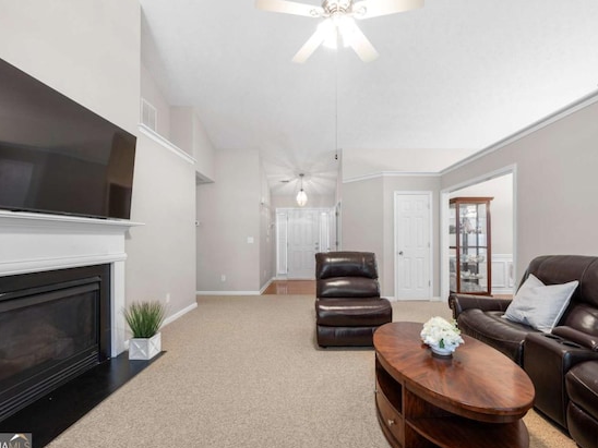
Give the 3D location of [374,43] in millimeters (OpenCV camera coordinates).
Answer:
(992, -2347, 3586)

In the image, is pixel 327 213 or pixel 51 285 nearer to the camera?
pixel 51 285

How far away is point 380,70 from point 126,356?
4.68m

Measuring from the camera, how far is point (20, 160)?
1.80 m

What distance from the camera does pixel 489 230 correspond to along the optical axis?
5.08 m

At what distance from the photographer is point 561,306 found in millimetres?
2118

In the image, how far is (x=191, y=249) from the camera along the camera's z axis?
186 inches

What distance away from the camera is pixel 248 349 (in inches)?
119

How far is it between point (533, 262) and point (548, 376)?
138cm

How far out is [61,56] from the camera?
89.8 inches

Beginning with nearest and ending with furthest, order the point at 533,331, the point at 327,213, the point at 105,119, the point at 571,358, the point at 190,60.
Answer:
the point at 571,358 < the point at 533,331 < the point at 105,119 < the point at 190,60 < the point at 327,213

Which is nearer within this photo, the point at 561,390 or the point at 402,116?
the point at 561,390

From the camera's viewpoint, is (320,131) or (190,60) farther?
(320,131)

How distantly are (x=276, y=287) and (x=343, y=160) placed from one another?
11.0ft

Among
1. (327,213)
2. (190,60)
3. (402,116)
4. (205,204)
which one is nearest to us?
(190,60)

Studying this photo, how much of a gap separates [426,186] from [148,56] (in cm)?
483

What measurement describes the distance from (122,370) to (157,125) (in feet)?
11.1

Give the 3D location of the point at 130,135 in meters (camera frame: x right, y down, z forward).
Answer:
(-1.64, -0.86, 2.82)

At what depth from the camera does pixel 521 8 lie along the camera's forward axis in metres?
2.98

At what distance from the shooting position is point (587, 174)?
2398 mm

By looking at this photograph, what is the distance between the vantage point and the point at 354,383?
2272 mm

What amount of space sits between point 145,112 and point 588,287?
5.22 m

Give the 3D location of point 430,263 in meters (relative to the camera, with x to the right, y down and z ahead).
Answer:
(2.45, 0.73, 5.09)
